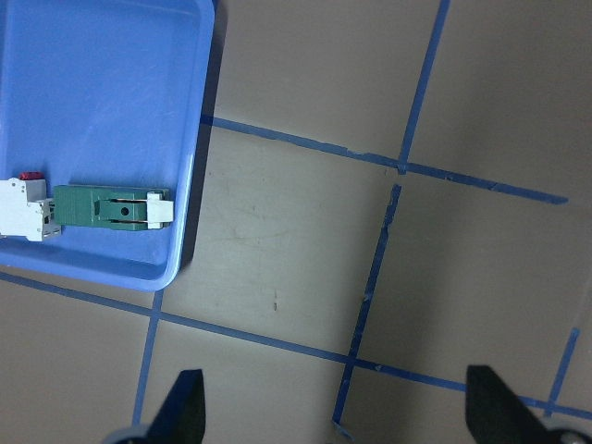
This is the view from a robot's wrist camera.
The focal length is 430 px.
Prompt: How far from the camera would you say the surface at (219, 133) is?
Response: approximately 48.0 cm

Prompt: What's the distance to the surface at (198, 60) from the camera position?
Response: approximately 44.3 cm

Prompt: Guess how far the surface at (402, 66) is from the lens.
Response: approximately 45.9 cm

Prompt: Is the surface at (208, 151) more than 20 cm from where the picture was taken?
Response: yes

